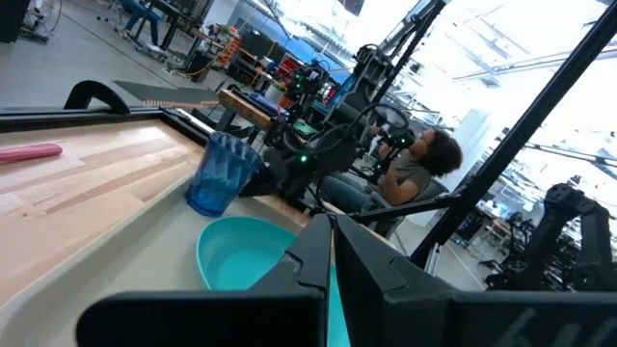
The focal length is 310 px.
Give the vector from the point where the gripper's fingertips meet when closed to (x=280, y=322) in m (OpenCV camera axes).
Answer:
(-0.014, -0.002, -0.074)

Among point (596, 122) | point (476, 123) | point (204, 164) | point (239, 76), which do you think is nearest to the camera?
point (204, 164)

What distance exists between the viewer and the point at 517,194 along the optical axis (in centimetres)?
442.1

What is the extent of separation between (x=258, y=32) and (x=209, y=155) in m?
4.91

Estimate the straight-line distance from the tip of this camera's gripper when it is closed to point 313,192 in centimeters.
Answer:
65.5

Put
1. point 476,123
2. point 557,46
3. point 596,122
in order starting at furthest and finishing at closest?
point 476,123 → point 596,122 → point 557,46

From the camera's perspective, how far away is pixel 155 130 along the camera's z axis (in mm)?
647

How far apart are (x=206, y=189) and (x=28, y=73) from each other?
2879 millimetres

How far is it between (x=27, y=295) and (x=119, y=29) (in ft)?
19.64

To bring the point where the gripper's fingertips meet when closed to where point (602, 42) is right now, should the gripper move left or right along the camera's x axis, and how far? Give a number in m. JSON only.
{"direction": "right", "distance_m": 0.595}

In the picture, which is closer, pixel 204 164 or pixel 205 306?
pixel 205 306

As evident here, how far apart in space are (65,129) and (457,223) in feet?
2.58

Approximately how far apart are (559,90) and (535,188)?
177.14 inches

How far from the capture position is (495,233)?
4.75 m

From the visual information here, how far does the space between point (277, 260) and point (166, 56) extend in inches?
211.09

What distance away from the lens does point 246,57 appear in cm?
488.6

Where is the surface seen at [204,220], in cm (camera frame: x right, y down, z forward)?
(-15.8, 6.6, 46.6)

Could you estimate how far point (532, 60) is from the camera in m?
3.53

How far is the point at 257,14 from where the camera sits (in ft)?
15.64

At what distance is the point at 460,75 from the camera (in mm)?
4618

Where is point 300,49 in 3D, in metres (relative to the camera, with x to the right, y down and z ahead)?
(-0.159, -1.950, 4.813)

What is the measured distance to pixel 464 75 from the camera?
15.022 ft

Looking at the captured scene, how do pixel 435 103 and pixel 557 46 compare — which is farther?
pixel 435 103

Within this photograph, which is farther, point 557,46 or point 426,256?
point 557,46

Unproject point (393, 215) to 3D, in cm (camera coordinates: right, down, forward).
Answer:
(19.9, 9.5, 74.6)

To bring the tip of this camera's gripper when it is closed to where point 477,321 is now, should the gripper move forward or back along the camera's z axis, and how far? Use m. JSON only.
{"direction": "back", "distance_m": 0.074}

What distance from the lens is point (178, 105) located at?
3579mm
